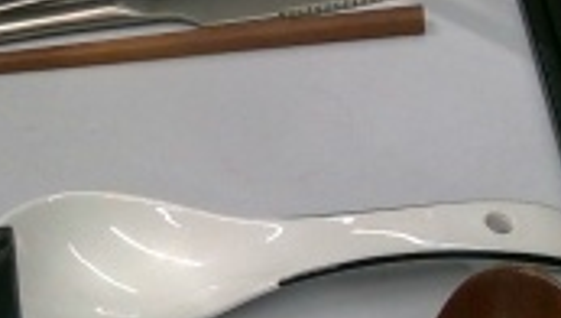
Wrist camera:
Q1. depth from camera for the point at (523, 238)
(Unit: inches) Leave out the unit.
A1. 6.0

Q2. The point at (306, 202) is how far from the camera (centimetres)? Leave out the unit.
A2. 18.1

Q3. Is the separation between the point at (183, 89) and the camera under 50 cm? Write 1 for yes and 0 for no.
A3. 1

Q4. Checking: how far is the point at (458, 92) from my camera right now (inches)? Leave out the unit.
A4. 7.9

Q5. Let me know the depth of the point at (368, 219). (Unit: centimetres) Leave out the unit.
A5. 15.7

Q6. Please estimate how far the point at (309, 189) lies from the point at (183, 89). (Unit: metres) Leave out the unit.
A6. 0.062

